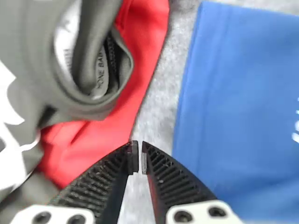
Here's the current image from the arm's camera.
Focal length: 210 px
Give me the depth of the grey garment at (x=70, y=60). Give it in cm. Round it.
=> 10
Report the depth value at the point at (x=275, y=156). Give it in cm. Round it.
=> 15
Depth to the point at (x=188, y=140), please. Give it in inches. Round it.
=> 6
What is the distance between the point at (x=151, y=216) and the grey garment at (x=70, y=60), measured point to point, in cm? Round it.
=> 12
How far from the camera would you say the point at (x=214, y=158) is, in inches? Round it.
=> 6
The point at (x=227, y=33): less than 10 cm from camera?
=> No
